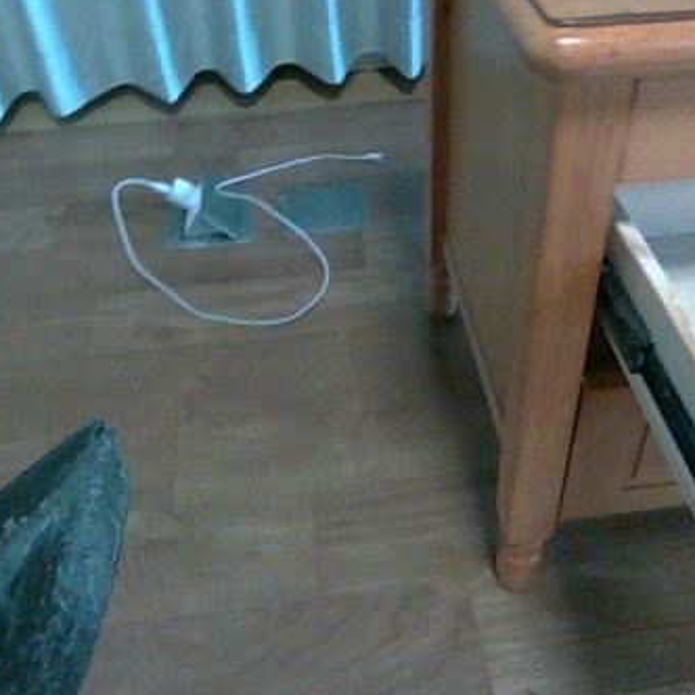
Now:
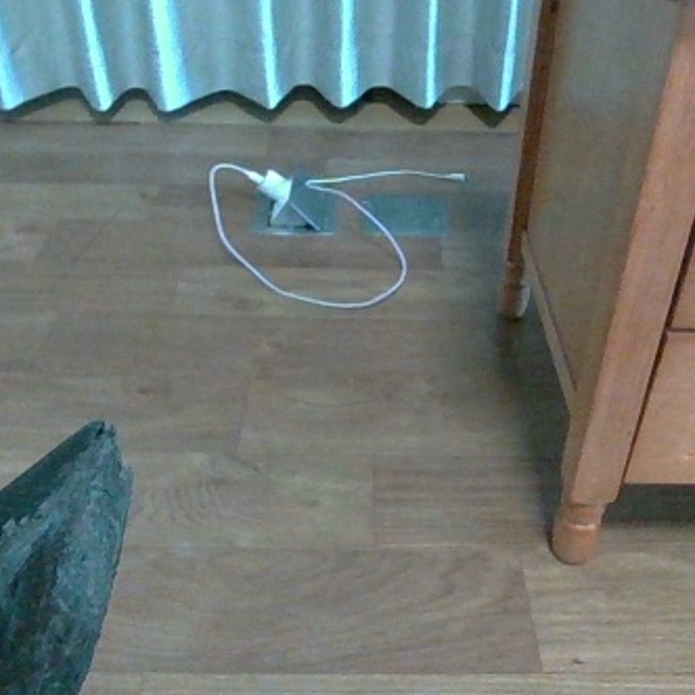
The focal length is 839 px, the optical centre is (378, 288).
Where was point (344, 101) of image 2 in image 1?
[249, 85]
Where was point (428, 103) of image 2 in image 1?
[337, 78]
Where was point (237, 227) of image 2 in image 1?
[151, 242]
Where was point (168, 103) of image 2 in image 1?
[64, 106]
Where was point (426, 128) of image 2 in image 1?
[338, 103]
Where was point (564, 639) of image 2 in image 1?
[515, 669]
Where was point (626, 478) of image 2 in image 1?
[561, 516]
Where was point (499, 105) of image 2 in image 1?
[411, 73]
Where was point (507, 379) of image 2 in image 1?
[441, 385]
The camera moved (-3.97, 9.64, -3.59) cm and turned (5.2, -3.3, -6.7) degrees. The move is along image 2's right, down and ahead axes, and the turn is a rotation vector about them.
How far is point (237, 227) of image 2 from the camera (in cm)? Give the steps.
Same point in image 1: (151, 242)
Lens distortion: small
With the camera's turn undone = (151, 242) rotated by (-5.2, 3.3, 6.7) degrees = (205, 295)
Shift in y = 295 − 227 = 68 px
Pixels from centre = 295 − 288 = 7 px
Depth = (focal length × move down − pixels from centre × move ahead) / shift = (839 × 9.64 − 7 × (-3.59)) / 68 = (8087.96 − (-25.13)) / 68 = 8113.09 / 68 = 119.3 cm
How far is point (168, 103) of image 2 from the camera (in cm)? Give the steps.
Same point in image 1: (64, 106)
Lens distortion: small
With the camera's turn undone = (64, 106) rotated by (-5.2, 3.3, 6.7) degrees = (141, 156)
Shift in y = 156 − 103 = 53 px
Pixels from centre = 156 − 288 = -132 px
Depth = (focal length × move down − pixels from centre × move ahead) / shift = (839 × 9.64 − (-132) × (-3.59)) / 53 = (8087.96 − 473.88) / 53 = 7614.08 / 53 = 143.7 cm
